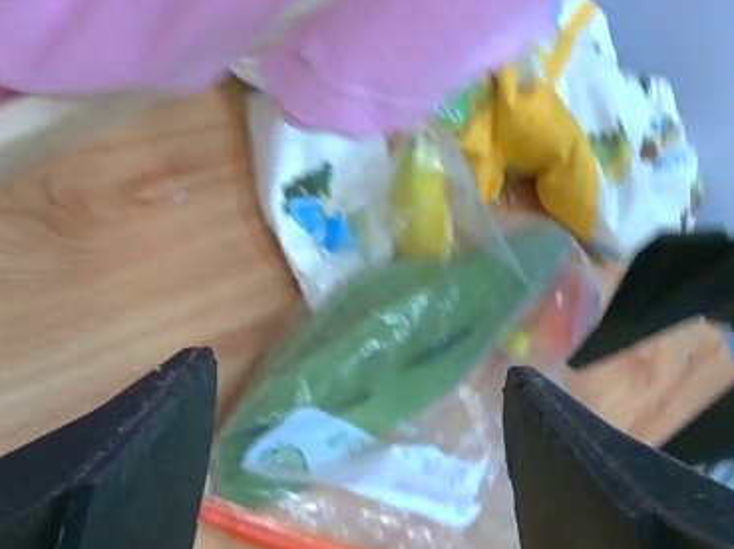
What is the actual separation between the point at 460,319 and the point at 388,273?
48 mm

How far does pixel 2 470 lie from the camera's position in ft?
0.284

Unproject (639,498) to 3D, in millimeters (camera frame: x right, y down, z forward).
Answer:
(29, 24, 82)

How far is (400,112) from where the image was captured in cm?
27.3

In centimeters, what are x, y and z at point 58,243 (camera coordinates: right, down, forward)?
(-14.9, -1.5, 37.2)

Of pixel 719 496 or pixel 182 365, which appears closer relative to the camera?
pixel 719 496

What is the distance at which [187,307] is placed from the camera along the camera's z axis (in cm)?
40.8

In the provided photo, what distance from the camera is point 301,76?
0.890 feet

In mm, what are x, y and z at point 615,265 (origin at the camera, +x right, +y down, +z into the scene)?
(210, -8, 657)

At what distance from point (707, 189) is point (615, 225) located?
27.9cm

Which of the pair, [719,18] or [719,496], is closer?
[719,496]

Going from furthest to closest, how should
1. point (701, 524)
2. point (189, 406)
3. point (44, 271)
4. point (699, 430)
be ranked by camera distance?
point (699, 430), point (44, 271), point (189, 406), point (701, 524)

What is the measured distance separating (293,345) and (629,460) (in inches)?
12.76

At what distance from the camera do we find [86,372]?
363 millimetres

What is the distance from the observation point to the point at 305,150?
455mm

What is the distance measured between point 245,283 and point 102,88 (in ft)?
0.485

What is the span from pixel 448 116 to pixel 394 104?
271 millimetres

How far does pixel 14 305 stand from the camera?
0.352 meters

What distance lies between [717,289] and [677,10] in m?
0.541

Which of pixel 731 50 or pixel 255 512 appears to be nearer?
pixel 255 512

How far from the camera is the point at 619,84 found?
24.43 inches

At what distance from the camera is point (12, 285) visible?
35.3cm

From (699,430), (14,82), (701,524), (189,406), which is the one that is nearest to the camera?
(701,524)
